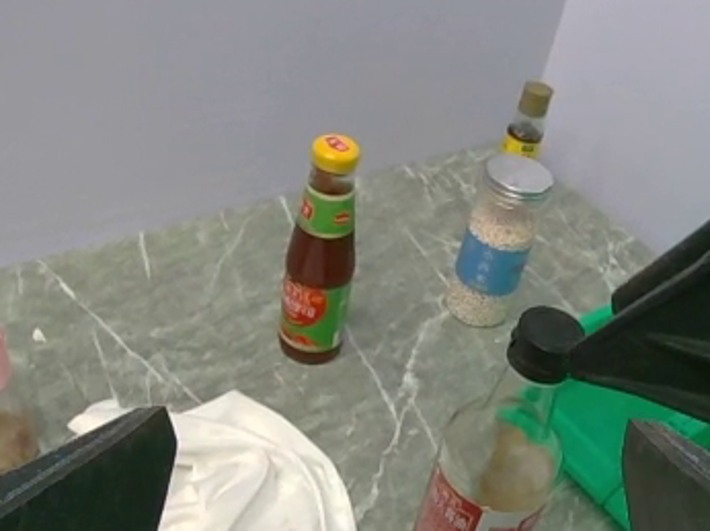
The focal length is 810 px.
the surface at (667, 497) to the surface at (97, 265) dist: 66.3 centimetres.
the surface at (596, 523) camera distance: 56.9 centimetres.
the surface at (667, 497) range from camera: 11.5 centimetres.
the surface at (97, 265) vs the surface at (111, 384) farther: The surface at (97, 265).
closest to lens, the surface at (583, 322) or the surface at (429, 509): The surface at (429, 509).
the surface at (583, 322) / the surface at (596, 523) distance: 15.8 centimetres.
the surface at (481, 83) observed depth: 92.0 centimetres.
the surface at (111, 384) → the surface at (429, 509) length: 29.8 centimetres.
